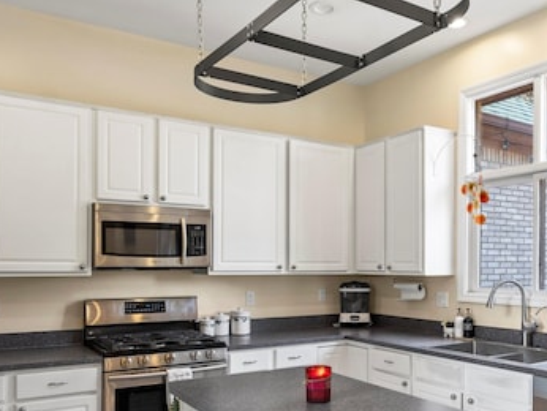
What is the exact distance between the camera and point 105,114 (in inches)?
151

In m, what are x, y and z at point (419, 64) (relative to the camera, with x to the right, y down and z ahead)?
(1.20, -1.15, 4.57)

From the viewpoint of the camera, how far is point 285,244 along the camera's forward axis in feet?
14.3

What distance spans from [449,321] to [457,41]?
2.08 metres

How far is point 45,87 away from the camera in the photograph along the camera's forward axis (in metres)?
4.00

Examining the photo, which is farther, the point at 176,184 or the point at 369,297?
the point at 369,297

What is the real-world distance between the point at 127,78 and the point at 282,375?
105 inches

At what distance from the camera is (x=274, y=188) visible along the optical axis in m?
4.34

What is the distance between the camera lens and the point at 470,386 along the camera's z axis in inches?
120

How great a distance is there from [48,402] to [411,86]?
137 inches

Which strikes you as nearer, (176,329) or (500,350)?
(500,350)

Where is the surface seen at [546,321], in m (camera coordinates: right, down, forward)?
(1.72, 0.73, 3.30)

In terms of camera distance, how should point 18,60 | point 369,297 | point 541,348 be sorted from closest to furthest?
point 541,348 < point 18,60 < point 369,297

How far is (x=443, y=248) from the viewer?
398cm

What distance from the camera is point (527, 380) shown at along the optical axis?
2698 mm

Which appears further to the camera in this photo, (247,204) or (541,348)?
(247,204)

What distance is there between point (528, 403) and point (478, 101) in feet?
7.45

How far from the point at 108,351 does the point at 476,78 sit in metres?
3.08

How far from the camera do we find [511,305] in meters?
3.54

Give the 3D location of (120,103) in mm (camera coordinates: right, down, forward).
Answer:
(-1056, -705, 4233)

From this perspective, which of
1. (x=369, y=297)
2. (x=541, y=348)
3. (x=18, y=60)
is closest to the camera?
(x=541, y=348)

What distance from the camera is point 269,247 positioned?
428 cm

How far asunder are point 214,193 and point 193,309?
88cm
